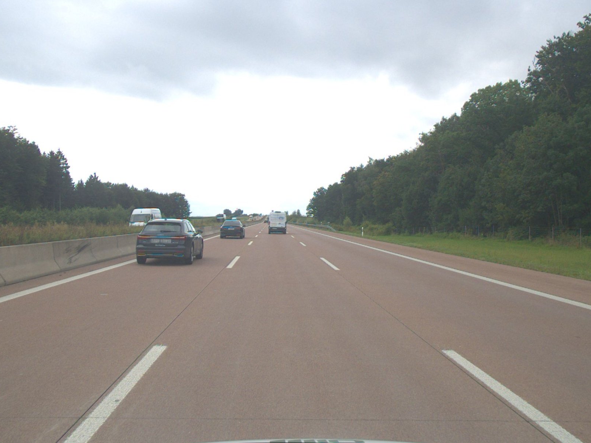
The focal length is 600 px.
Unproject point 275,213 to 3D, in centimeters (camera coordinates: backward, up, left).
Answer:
(-6530, 87, 219)

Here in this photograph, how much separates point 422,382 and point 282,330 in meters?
2.94

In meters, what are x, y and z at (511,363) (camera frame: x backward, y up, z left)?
(-6.66, -1.50, -2.39)

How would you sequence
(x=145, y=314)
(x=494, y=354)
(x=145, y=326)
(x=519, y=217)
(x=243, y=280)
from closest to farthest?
1. (x=494, y=354)
2. (x=145, y=326)
3. (x=145, y=314)
4. (x=243, y=280)
5. (x=519, y=217)

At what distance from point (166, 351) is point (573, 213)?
245 feet

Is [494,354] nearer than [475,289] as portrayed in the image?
Yes

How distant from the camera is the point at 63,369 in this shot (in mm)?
5953

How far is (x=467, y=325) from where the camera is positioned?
29.7 feet

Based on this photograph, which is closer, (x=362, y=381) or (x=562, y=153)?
(x=362, y=381)

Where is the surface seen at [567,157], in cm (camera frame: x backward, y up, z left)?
(-6041, 617, -2730)

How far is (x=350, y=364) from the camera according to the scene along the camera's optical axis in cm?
644

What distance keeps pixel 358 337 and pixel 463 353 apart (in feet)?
4.76

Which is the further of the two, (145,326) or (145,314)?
(145,314)

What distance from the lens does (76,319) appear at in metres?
9.00

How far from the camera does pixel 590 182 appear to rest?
61027mm

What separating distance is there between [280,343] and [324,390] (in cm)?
207

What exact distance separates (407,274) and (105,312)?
406 inches

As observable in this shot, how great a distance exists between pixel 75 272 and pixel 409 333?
11639 millimetres

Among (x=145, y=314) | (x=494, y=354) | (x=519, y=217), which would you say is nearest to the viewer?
(x=494, y=354)

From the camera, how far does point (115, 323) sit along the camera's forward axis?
8659mm

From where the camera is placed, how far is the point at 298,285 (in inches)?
569

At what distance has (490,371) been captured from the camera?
6.31m

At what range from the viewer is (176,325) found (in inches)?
342
